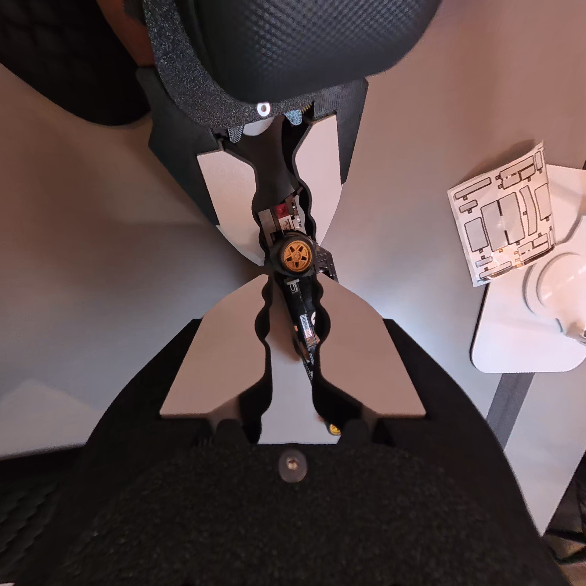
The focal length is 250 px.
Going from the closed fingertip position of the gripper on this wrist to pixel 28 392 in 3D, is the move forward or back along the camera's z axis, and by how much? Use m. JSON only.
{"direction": "forward", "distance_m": 0.072}

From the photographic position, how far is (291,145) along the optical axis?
132mm

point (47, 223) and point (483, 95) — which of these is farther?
point (483, 95)

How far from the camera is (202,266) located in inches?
8.52

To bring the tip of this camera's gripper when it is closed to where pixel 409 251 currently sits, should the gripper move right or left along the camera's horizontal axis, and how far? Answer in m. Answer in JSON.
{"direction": "right", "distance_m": 0.116}

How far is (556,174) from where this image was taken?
24.5cm

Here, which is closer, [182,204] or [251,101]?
[251,101]

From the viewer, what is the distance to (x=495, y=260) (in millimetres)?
253

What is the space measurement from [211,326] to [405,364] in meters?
0.067

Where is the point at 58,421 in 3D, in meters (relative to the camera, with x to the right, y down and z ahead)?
(-0.217, 0.119, 0.227)

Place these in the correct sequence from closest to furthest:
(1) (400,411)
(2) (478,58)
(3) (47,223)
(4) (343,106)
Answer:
(1) (400,411) → (4) (343,106) → (3) (47,223) → (2) (478,58)

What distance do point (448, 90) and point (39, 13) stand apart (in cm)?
29.6

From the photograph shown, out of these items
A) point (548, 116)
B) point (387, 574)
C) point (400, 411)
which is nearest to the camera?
point (387, 574)

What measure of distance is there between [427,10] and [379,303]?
23.1 centimetres

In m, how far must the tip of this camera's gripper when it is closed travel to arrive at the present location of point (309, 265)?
0.013

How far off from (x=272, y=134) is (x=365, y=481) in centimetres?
22.8

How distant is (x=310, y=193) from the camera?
0.496 feet

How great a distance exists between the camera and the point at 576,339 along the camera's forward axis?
0.282 meters

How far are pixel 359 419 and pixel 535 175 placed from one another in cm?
30.3

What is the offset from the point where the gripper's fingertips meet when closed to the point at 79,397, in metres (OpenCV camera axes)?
(-0.195, 0.104, 0.081)

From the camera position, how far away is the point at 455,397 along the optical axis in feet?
0.218

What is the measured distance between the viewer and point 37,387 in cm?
21.7

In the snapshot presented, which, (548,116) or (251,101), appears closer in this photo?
(251,101)

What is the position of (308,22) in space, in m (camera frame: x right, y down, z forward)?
(0.002, -0.039, 0.036)

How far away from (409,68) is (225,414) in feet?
0.934

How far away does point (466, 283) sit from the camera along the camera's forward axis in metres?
0.263

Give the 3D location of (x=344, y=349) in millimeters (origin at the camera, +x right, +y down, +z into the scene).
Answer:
(17, 19, 81)
